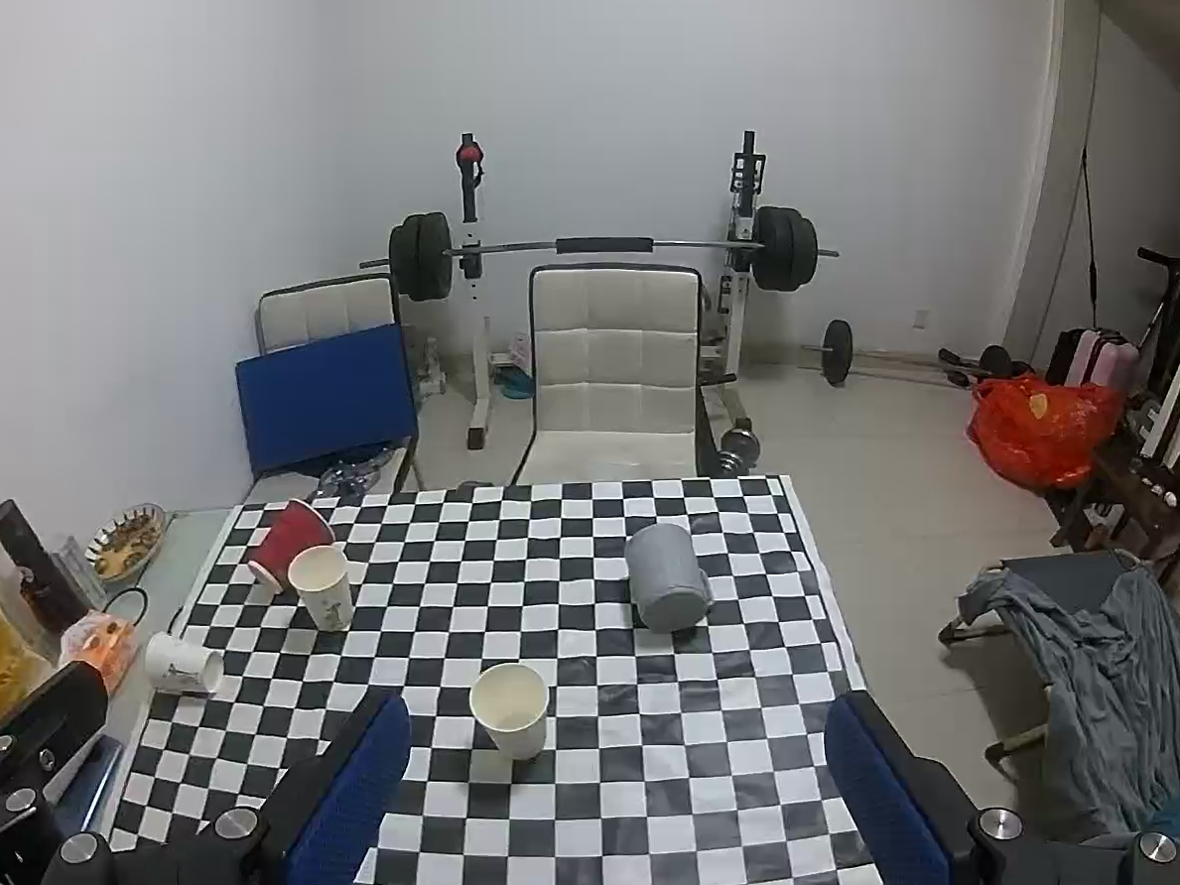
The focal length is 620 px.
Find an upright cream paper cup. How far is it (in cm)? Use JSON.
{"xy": [509, 708], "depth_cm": 59.0}
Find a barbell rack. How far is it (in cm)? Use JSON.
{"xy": [611, 244], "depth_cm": 204.0}
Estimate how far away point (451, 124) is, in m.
1.915
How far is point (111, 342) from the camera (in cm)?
83.0
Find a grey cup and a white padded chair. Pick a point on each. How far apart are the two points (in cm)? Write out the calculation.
Grey cup: pixel (668, 574), depth: about 70.9 cm
White padded chair: pixel (616, 376), depth: about 151.1 cm
Offset across the image: about 44.3 cm
Depth offset = 151.1 - 70.9 = 80.2 cm
Distance = sqrt(offset across the image^2 + depth offset^2) = sqrt(44.3^2 + 80.2^2) = 91.6 cm
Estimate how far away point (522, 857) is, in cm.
53.6
